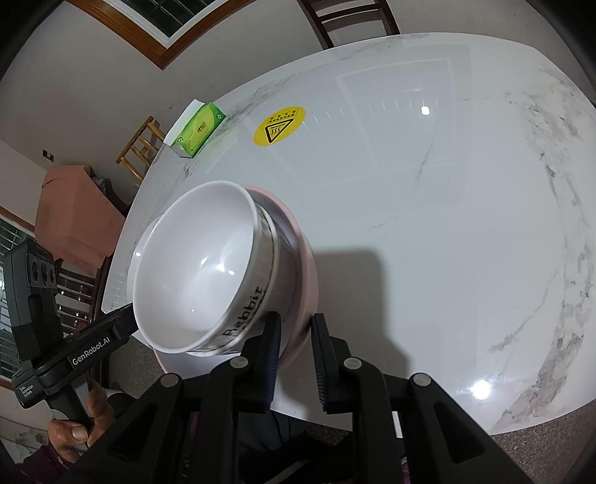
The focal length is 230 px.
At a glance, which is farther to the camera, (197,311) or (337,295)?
(337,295)

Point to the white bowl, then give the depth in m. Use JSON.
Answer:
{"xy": [197, 268], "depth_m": 0.170}

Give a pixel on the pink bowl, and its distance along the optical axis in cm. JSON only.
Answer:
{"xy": [307, 276], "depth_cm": 12.1}

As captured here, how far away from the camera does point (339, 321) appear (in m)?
0.181

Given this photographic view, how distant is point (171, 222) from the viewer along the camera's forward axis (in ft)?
0.508

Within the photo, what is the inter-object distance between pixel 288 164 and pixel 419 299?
0.728 feet

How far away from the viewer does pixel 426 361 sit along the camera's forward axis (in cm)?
13.6

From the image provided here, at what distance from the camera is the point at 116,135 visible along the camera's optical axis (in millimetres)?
1227

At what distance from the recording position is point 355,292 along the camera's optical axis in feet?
0.600

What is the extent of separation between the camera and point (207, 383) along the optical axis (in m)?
0.064

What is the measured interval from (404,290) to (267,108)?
404mm

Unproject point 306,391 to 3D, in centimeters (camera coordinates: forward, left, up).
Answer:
(17.3, -1.0, -11.5)

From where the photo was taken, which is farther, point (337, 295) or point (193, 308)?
point (337, 295)

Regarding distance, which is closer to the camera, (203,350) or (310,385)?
(203,350)

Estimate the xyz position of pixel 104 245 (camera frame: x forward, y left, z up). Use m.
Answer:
(1.712, 1.914, 0.127)

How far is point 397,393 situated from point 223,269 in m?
0.146

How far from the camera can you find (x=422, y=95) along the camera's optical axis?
212mm

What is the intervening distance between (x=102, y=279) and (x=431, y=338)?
2580 mm

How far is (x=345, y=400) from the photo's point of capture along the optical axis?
0.208ft
